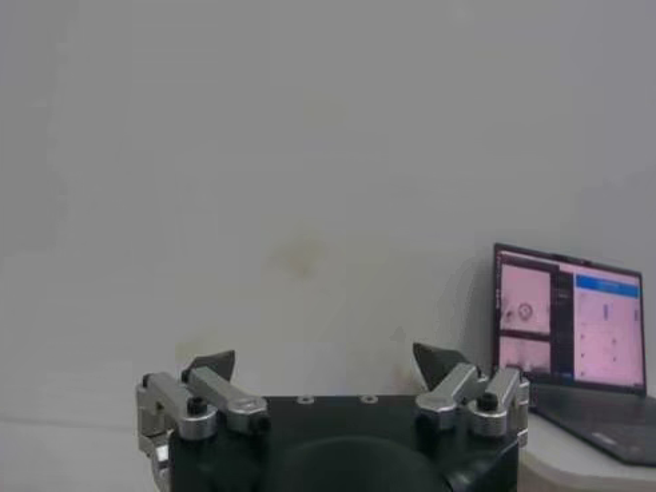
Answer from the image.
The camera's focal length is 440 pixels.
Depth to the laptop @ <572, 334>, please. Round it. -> 81 centimeters
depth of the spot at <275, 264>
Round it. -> 75 centimeters
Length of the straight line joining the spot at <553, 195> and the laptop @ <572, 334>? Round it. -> 27 centimeters
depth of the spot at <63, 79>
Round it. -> 66 centimeters
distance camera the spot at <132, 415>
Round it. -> 69 centimeters
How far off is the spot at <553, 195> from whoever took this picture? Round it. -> 88 centimeters
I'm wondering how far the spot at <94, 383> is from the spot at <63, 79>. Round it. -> 48 centimeters
